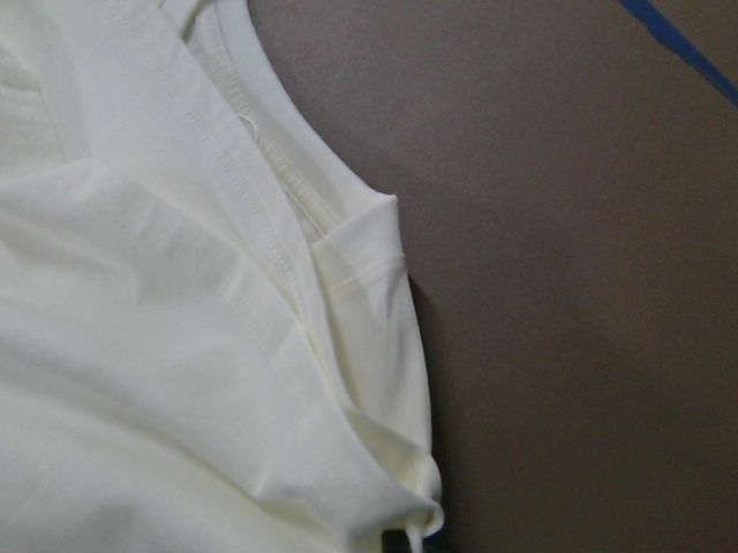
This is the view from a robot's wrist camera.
Let me know the depth of the gathered fabric at (381,462). Use inches. Round it. Format: JSON
=> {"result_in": 8}
From the point at (638,483), how far is the gathered fabric at (381,462)? Use inches. Round it. Format: JSON
=> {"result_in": 4}
How far would I have to move to get from the point at (153,53) to the point at (434,235) in a straight line? Use inches. Round it. Format: JSON
=> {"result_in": 7}
Measure the point at (238,163) to the point at (125,51), straight line. Use inches. Round it. Format: JSON
=> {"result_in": 3}
